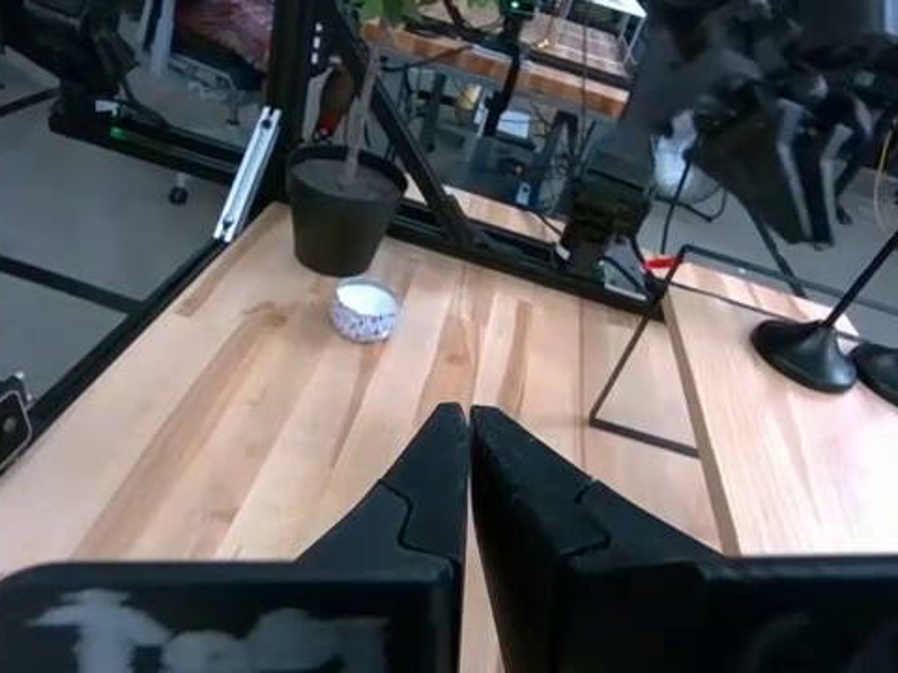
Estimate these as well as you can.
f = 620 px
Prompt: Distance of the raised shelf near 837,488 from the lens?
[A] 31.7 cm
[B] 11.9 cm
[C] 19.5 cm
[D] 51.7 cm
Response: A

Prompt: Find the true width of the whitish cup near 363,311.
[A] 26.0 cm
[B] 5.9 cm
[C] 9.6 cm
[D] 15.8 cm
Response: B

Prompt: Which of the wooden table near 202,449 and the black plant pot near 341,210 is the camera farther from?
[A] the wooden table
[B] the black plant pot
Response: B

